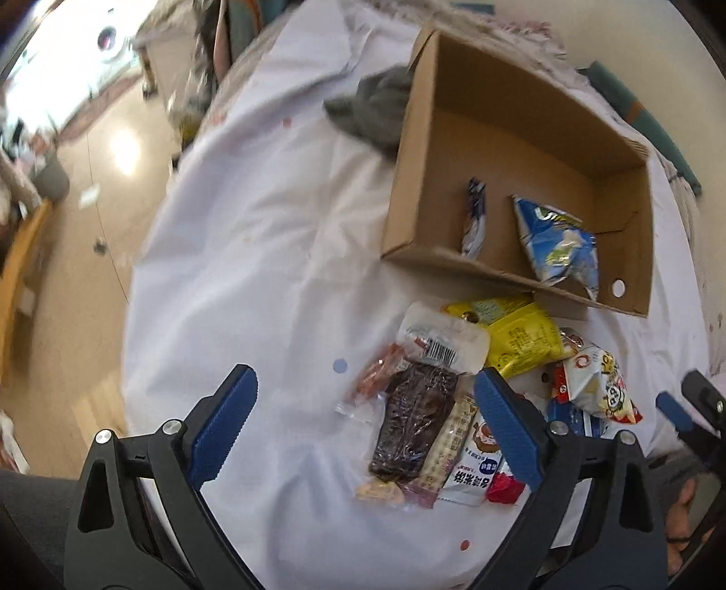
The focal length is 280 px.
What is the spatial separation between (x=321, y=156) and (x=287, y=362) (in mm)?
202

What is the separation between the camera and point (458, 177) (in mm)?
247

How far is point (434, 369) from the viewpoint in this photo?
7.57 inches

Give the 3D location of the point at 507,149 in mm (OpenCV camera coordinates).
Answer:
(158, -157, 251)

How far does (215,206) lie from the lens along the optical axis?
230mm

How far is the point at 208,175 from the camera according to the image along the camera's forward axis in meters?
0.223

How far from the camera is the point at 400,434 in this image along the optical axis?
17.5 centimetres

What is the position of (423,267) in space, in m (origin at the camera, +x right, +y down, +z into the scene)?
(0.050, -0.021, 0.235)

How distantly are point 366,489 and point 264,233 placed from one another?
0.708 ft

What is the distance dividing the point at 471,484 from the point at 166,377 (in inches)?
9.59

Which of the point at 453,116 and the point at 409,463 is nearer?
the point at 409,463

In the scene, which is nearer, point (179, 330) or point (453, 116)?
point (179, 330)

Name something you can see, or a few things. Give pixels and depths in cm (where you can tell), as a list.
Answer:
- dark brown bar [413,428]: 17.6 cm
- yellow bag [517,337]: 17.5 cm
- clear-wrapped sausage pack [435,345]

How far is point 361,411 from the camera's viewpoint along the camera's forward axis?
0.615 ft

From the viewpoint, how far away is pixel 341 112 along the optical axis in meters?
0.266

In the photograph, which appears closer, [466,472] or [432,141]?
[466,472]

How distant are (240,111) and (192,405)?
0.284 meters

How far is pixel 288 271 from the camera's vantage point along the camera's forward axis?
0.210m
